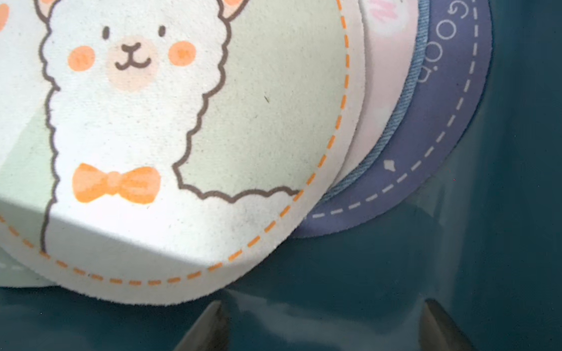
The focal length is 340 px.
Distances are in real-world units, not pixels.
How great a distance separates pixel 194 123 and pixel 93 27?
0.058 meters

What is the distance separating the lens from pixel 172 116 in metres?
0.138

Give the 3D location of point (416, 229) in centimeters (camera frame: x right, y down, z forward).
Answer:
(5.9, 2.2, 14.3)

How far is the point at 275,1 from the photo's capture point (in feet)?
0.425

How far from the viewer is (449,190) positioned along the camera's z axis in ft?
0.454

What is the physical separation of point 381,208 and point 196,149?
0.256ft

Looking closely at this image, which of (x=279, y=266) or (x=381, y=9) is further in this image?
(x=279, y=266)

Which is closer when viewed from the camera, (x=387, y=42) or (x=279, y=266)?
(x=387, y=42)

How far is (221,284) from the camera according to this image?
13.4 centimetres

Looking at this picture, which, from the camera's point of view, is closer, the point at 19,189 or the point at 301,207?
the point at 301,207

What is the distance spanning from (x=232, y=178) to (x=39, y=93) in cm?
8.8

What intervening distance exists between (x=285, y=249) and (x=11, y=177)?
11.3cm

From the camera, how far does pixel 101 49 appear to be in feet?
0.474

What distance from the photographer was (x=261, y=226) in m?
0.131

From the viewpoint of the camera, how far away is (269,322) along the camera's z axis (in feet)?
0.503

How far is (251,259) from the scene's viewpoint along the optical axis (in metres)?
0.132

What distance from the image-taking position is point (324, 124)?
0.128 meters

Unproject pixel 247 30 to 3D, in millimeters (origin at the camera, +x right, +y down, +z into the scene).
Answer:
(-13, -54, 132)

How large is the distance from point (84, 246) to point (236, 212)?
0.061 meters

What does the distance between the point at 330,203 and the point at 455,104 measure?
6.6 cm

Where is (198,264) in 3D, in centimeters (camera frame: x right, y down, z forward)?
(-3.0, 3.0, 13.6)
